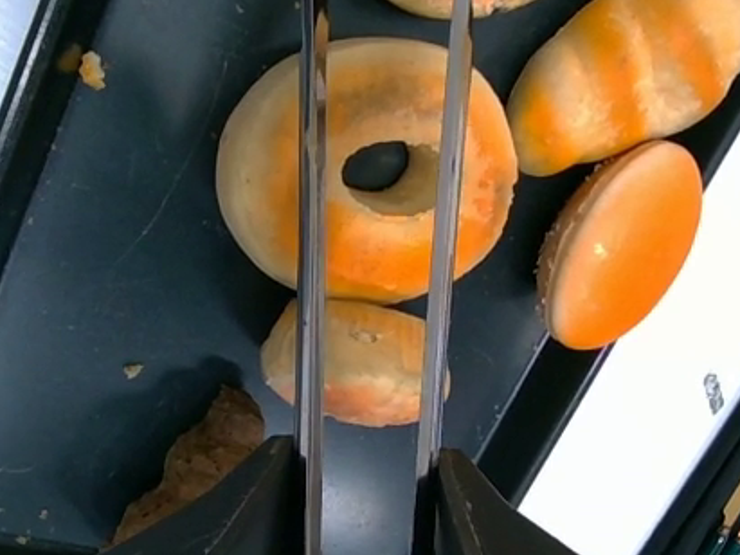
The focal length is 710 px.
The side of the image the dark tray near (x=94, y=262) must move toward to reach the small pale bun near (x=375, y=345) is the right.
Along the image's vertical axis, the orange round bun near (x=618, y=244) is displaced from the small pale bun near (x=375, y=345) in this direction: up.
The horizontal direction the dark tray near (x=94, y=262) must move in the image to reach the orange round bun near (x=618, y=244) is right.
